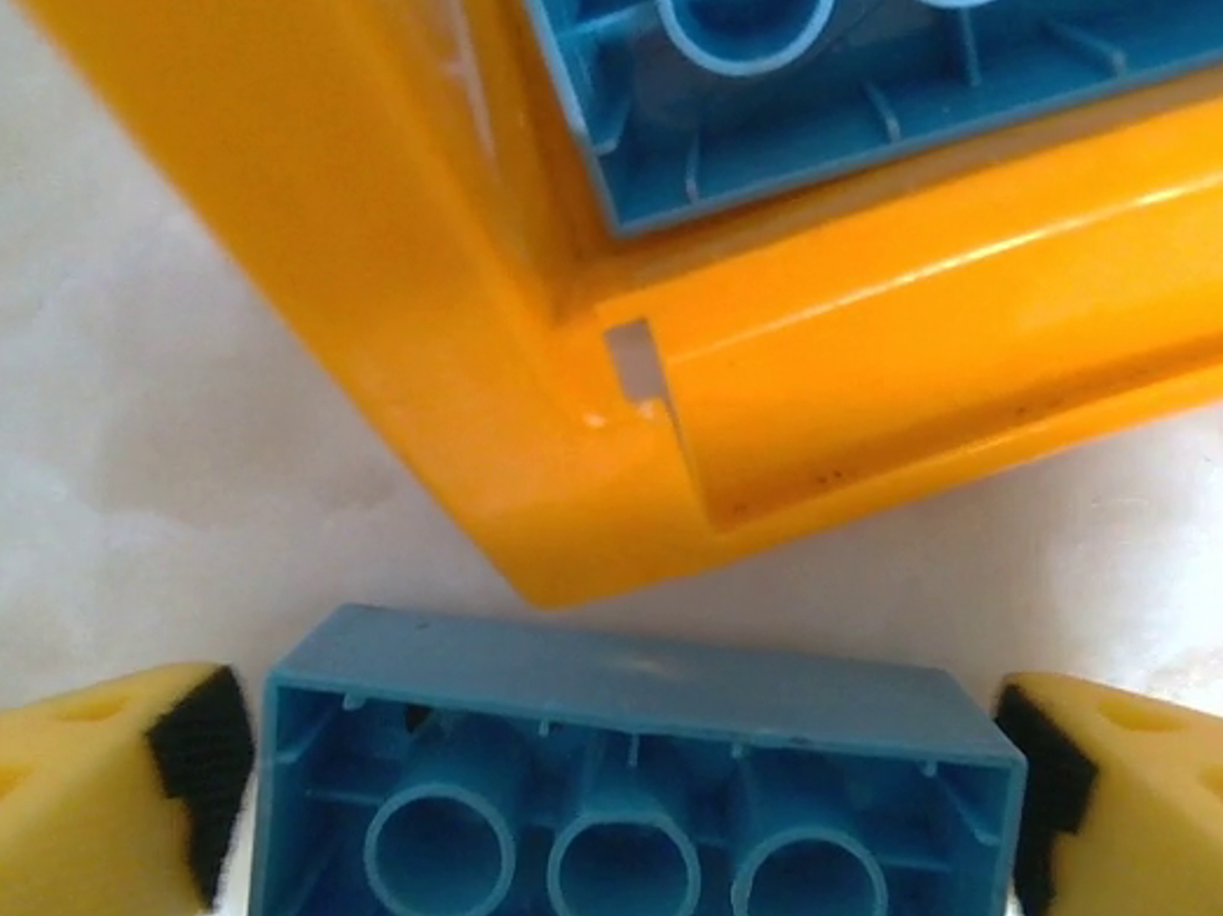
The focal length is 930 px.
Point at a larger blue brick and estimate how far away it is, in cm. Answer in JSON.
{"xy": [469, 774], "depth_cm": 8.1}
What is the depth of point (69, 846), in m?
0.065
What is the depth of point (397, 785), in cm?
8.1
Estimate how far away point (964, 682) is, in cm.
9.9
